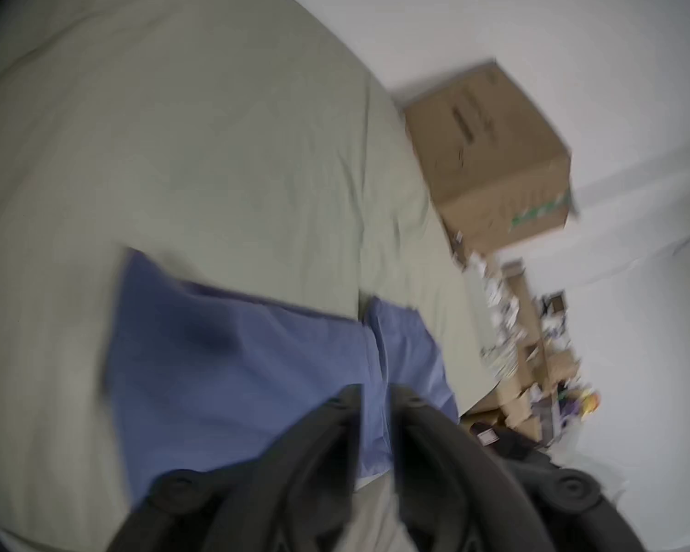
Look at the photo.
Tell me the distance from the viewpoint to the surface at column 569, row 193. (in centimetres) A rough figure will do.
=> 68
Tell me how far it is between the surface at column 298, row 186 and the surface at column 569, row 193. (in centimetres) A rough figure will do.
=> 96
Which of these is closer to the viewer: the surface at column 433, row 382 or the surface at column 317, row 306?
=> surface at column 317, row 306
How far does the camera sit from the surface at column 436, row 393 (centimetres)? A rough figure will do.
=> 33
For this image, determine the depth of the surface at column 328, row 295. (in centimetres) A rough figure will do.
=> 27
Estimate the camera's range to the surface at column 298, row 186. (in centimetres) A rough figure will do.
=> 29
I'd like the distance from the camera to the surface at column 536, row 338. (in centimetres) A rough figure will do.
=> 141
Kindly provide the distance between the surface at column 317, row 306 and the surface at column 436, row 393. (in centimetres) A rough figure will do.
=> 22
